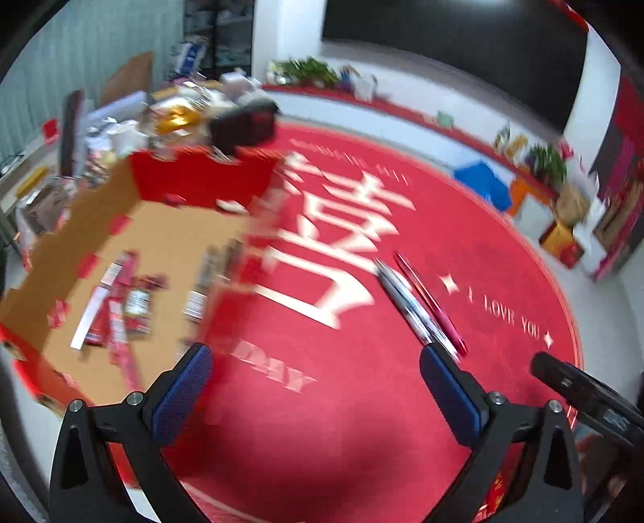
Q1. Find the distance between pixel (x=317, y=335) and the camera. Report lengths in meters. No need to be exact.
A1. Estimated at 0.21 meters.

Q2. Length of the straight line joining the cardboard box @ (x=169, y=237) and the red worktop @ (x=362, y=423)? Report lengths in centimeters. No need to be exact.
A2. Straight line: 29 centimeters.

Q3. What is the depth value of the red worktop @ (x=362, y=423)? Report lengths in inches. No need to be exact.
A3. Around 7 inches.

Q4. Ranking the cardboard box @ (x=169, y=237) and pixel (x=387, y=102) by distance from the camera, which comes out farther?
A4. It's pixel (x=387, y=102).

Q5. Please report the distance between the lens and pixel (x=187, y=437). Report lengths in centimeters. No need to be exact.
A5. It's about 14 centimeters away.

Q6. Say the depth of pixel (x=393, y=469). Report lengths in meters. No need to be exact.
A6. 0.14 meters or so.

